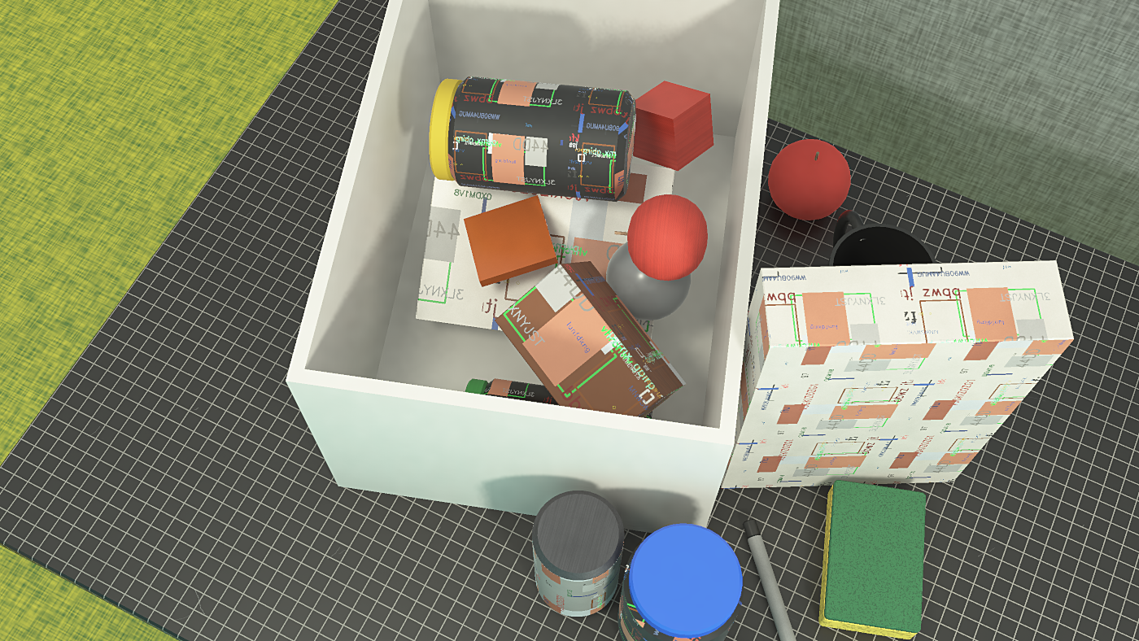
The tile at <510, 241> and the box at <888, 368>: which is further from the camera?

the tile

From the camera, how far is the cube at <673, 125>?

101 cm

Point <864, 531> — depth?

100 cm

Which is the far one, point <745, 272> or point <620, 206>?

point <620, 206>

